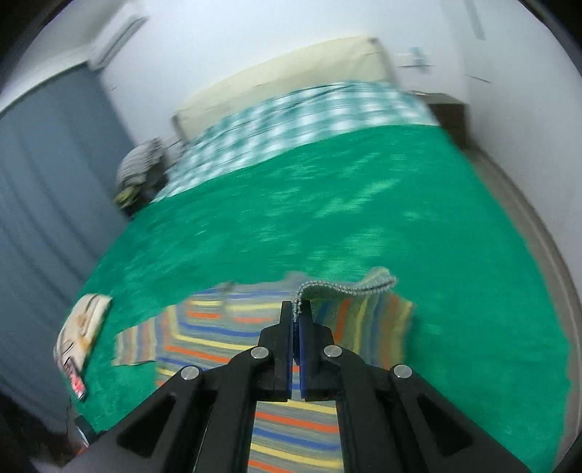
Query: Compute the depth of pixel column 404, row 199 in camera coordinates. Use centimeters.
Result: 42.8
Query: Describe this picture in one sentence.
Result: A black gripper is over a bed with a green cover, where a striped knitted garment is laid out in a bedroom with white walls.
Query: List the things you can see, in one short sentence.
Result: I can see a bed with a green cover, checked fabric, a cream headboard, a dark nightstand, a striped garment, a mostly white item and a black gripper.
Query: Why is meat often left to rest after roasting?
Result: So it keeps more of its juices.
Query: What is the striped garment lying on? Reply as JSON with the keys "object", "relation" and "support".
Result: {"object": "striped garment", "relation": "on", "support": "bed"}
